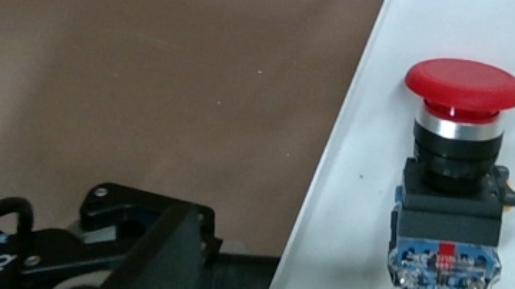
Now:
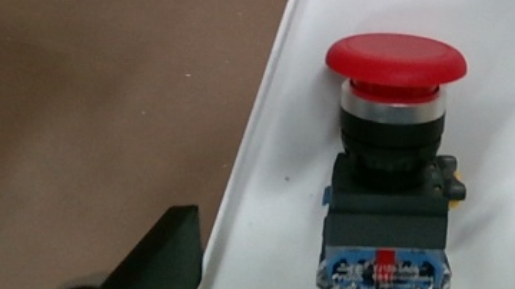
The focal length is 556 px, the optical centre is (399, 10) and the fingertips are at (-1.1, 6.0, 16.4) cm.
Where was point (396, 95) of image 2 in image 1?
[463, 116]
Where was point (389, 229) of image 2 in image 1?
[451, 226]
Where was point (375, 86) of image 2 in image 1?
[446, 107]
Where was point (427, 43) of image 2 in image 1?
[491, 71]
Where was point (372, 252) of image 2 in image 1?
[435, 244]
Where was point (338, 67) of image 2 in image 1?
[415, 89]
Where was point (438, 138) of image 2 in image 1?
[496, 153]
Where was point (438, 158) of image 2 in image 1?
[494, 168]
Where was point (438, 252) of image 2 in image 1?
[491, 248]
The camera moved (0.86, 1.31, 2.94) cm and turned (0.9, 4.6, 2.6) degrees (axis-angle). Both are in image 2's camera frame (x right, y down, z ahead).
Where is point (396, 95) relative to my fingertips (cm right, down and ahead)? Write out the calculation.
Same point in image 1: (463, 116)
Lens distortion: small
With the camera's turn undone = (463, 116) rotated by (-0.9, -4.6, -2.6) degrees = (423, 122)
Shift in x = 423 - 396 = 27 px
Pixels from centre = 423 - 399 = 24 px
Depth = (focal length * move right - pixels from centre * move ahead) / shift = (556 * 0.86 - 24 * 2.94) / 27 = (478.16 - 70.56) / 27 = 407.6 / 27 = 15.1 cm
Right of the camera = (x - centre x) * depth / focal length = (396 - 399) * 15.1 / 556 = -0.1 cm
Down from the camera = (y - centre y) * depth / focal length = (95 - 10) * 15.1 / 556 = 2.3 cm
From the fingertips = (right, down, depth) - fingertips = (-0.1, 2.3, 15.1) - (-1.1, 6.0, 16.4) = (1.0, -3.7, -1.3) cm
Would the fingertips close on that exact spot? no
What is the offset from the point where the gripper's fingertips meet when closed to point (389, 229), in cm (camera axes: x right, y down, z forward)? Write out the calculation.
Same point in image 1: (451, 226)
Lens distortion: small
With the camera's turn undone = (451, 226) rotated by (-0.9, -4.6, -2.6) degrees = (416, 233)
Shift in x = 416 - 389 = 27 px
Pixels from centre = 416 - 399 = 17 px
Depth = (focal length * move right - pixels from centre * move ahead) / shift = (556 * 0.86 - 17 * 2.94) / 27 = (478.16 - 49.98) / 27 = 428.18 / 27 = 15.9 cm
Right of the camera = (x - centre x) * depth / focal length = (389 - 399) * 15.9 / 556 = -0.3 cm
Down from the camera = (y - centre y) * depth / focal length = (229 - 10) * 15.9 / 556 = 6.3 cm
From the fingertips = (right, down, depth) - fingertips = (-0.3, 6.3, 15.9) - (-1.1, 6.0, 16.4) = (0.8, 0.3, -0.5) cm
Would the fingertips close on that exact spot? yes
